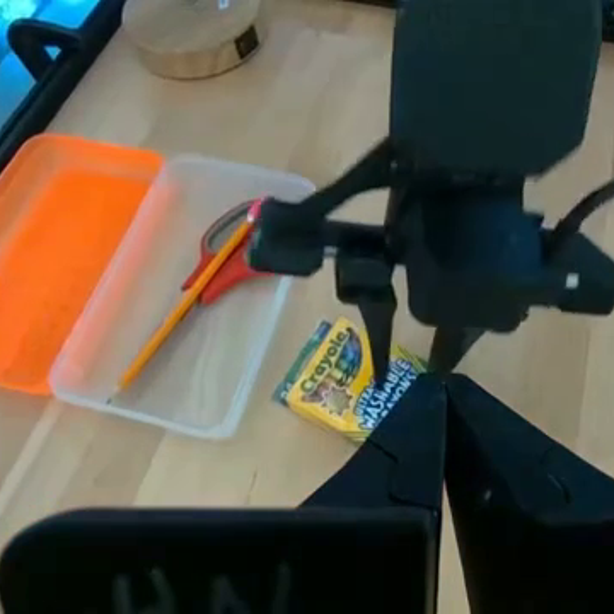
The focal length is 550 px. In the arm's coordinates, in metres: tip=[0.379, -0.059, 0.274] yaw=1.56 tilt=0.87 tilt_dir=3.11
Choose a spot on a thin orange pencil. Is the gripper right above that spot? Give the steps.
Thin orange pencil: pixel (174, 316)
Spot straight below the gripper: (400, 561)
Offset right in the image ~ -0.168 m
Offset up in the image ~ 0.168 m
Image right, in the arm's axes = (cos(yaw), sin(yaw)) = (cos(1.56), sin(1.56)) = (0.011, 1.000)
Image up, in the arm's axes = (-sin(yaw), cos(yaw)) = (-1.000, 0.011)
Move = offset right * image right + offset up * image up = -0.168 * (0.011, 1.000) + 0.168 * (-1.000, 0.011) = (-0.170, -0.166) m
New position = tip + move = (0.379, -0.059) + (-0.170, -0.166) = (0.209, -0.225) m
Distance to move = sqrt((-0.170)**2 + (-0.166)**2) = 0.238 m
Lined up (within 0.02 m)? 0.238 >= 0.02, so no
